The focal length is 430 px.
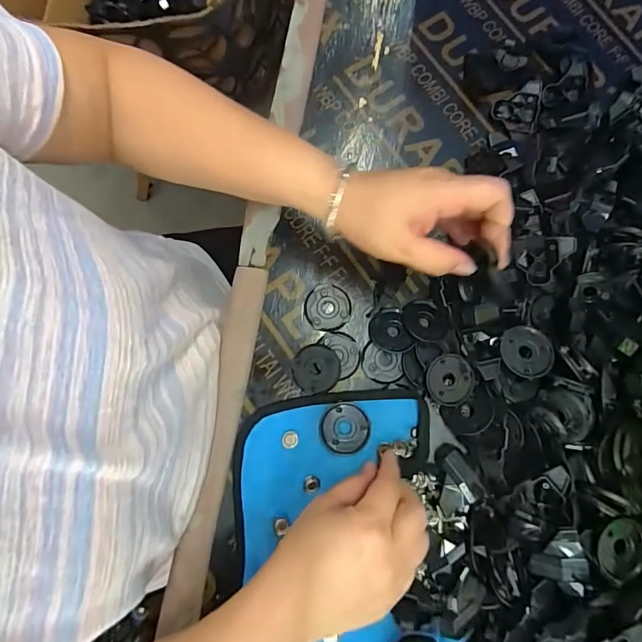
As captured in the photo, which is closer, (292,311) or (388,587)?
(388,587)

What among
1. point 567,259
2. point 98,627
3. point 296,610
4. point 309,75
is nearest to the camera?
point 98,627

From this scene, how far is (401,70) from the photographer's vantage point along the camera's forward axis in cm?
40.7

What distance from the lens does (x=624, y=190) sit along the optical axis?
0.37m

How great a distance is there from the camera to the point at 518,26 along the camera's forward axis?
407 millimetres

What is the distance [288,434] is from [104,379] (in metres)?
0.17

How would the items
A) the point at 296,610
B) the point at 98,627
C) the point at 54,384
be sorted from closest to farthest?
1. the point at 54,384
2. the point at 98,627
3. the point at 296,610

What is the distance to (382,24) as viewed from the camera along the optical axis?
0.41m

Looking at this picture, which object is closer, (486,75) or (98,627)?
(98,627)

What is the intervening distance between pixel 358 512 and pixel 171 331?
0.18 meters

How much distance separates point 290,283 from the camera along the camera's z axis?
1.302ft

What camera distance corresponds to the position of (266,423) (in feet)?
1.25

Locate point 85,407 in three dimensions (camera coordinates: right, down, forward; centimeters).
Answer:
(-12.4, 4.3, 23.9)

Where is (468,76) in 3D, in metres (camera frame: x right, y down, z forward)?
(0.151, -0.252, 0.399)

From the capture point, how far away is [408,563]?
31.0 centimetres

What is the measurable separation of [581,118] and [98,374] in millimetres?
439

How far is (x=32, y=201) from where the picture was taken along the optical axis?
22.6cm

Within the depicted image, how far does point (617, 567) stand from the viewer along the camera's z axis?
328mm

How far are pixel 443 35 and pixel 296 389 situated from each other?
15.35 inches

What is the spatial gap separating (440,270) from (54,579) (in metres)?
0.27

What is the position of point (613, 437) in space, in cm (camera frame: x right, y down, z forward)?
(23.1, 8.9, 33.9)

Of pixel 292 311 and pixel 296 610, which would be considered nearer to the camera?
pixel 296 610
